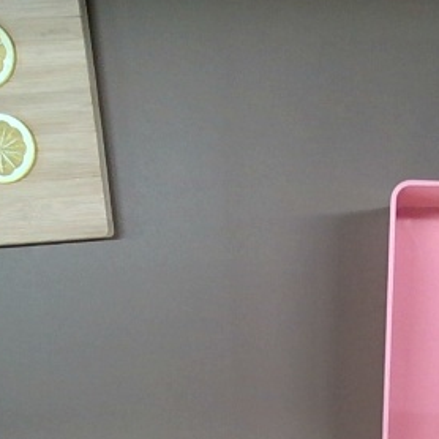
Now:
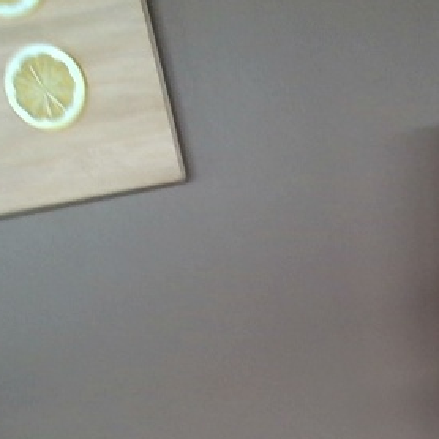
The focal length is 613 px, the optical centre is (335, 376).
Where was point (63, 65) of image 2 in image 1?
[19, 132]
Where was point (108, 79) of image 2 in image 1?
[55, 147]
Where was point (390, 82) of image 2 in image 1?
[295, 176]
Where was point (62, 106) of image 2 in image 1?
[13, 165]
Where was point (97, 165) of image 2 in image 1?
[37, 216]
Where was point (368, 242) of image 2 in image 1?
[267, 307]
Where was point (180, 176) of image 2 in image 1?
[109, 233]
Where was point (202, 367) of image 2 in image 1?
[111, 401]
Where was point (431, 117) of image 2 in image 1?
[329, 208]
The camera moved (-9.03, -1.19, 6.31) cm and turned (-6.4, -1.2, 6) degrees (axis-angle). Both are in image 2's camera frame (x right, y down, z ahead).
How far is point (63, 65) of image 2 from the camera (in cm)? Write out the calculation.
In image 1: (19, 132)
Lens distortion: too large to triangulate
Depth by eye ≈ 45.2 cm
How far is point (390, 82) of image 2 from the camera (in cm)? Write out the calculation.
In image 1: (295, 176)
Lens distortion: small
Without the rotation = (295, 176) rotated by (6.4, 1.2, -6) degrees = (281, 102)
Shift in x = 281 − 390 = -109 px
Pixels from centre = 281 − 335 = -54 px
Depth = (focal length × move right − pixels from centre × move ahead) ÷ shift = (613 × (-9.03) − (-54) × 6.31) ÷ (-109) = (-5535.39 − (-340.74)) ÷ (-109) = -5194.65 ÷ (-109) = 47.7 cm
